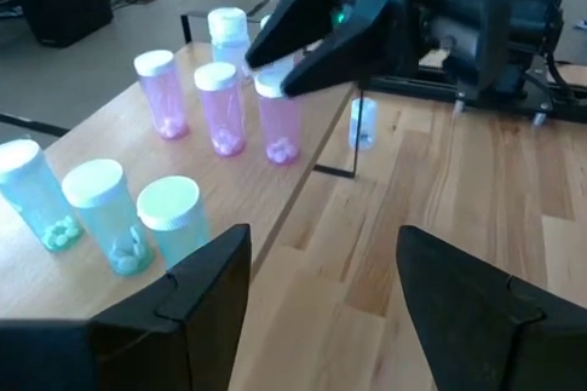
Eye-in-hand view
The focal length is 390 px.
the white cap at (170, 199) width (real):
25mm
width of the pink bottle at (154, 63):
23mm
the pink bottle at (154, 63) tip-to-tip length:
65mm
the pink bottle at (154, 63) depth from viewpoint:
265mm
